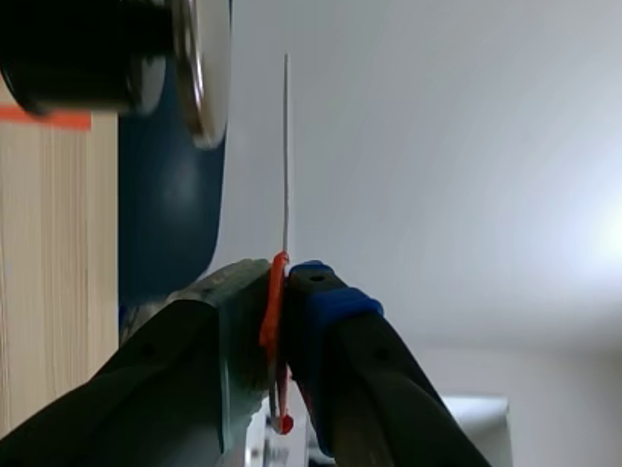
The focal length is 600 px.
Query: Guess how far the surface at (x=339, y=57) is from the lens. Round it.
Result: 115 cm
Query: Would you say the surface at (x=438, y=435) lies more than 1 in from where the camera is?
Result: yes
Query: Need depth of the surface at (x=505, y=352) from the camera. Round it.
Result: 247 cm
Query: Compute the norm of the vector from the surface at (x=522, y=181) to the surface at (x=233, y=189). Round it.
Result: 73 cm
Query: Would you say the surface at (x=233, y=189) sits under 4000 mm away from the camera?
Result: yes
